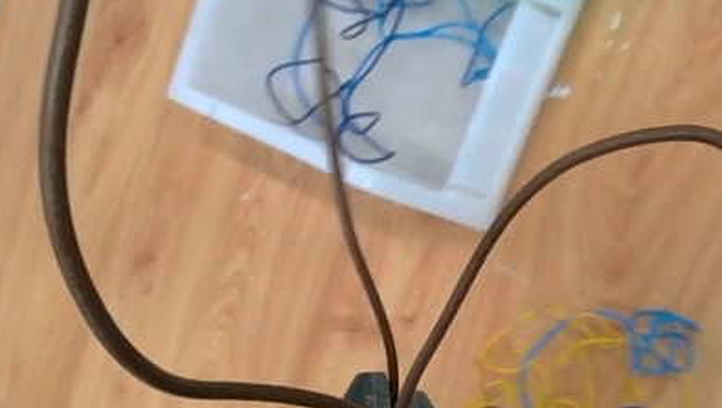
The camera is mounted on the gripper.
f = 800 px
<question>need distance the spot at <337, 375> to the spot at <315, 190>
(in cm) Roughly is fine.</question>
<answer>Somewhere around 11 cm.</answer>
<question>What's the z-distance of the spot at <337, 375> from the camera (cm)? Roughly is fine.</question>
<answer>46 cm from the camera.</answer>
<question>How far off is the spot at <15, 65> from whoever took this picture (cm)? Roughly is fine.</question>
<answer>I'd estimate 65 cm.</answer>
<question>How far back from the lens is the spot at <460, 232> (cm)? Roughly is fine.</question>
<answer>Roughly 42 cm.</answer>
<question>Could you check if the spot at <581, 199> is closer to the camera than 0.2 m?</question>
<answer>no</answer>
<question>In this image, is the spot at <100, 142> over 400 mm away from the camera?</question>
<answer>yes</answer>
